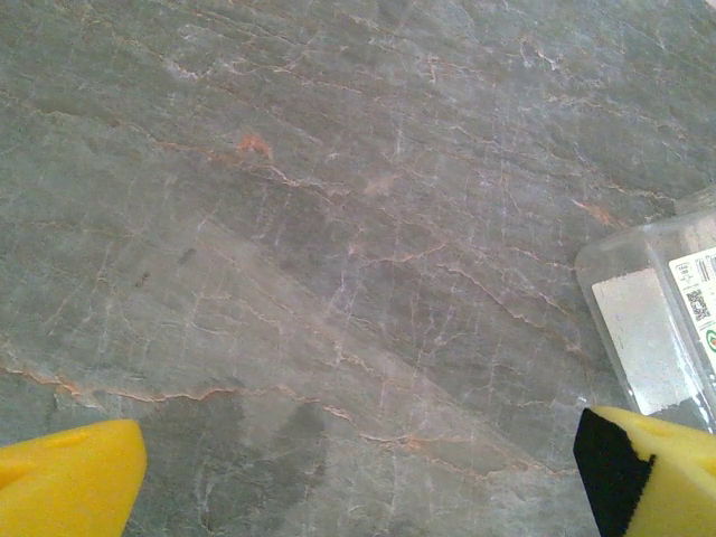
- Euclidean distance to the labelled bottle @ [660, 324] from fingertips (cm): 22.1
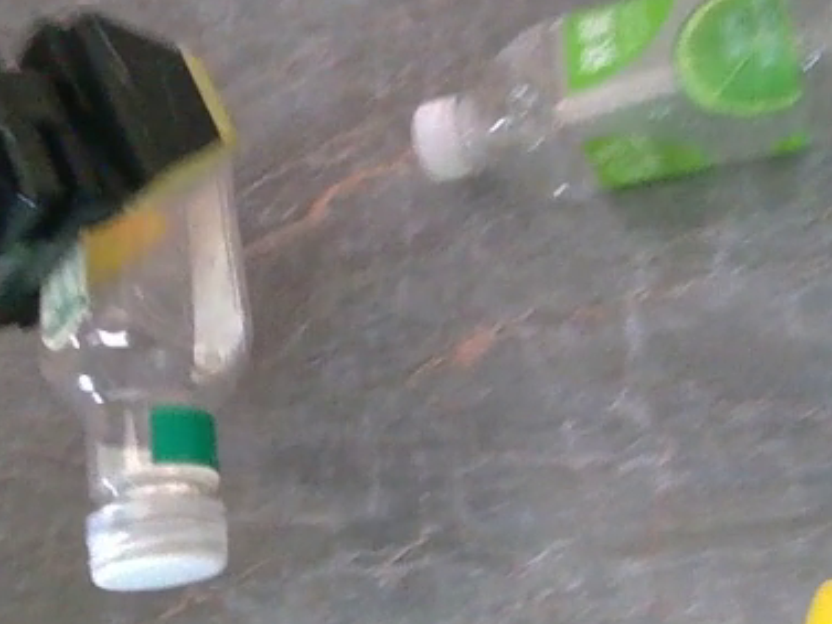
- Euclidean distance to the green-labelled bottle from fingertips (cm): 24.1
